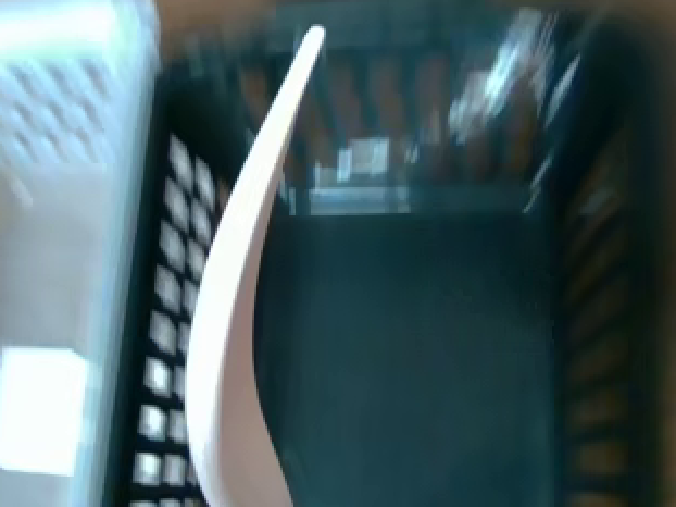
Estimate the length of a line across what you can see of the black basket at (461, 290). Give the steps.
Physical span ≈ 12.4 cm
Edges: (122, 362), (659, 362)
Span in pixels = 659 − 122 = 537 px
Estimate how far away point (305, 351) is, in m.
0.23
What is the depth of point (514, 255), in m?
0.22
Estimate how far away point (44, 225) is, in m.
0.27
